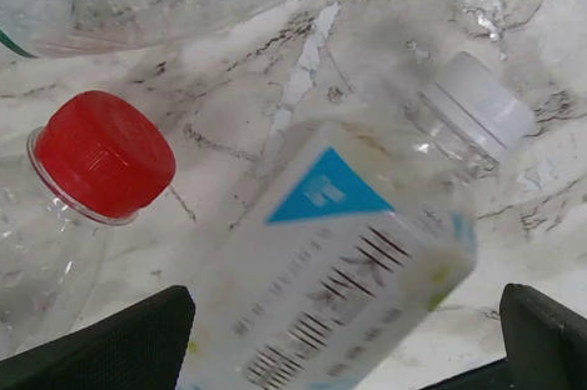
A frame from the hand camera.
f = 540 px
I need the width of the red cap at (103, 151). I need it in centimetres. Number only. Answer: 3.1
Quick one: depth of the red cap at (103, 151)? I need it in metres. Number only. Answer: 0.132
